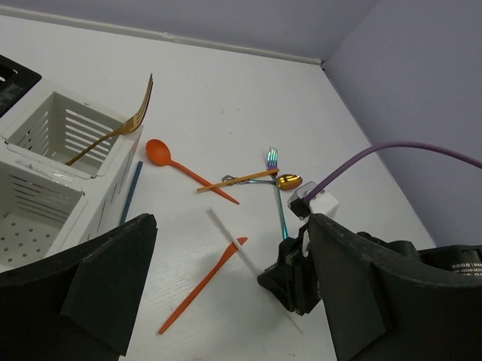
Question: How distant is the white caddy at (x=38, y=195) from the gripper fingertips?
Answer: 22.5 centimeters

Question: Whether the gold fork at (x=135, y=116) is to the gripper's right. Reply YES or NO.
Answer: NO

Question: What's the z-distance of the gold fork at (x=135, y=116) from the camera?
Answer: 29.6 centimeters

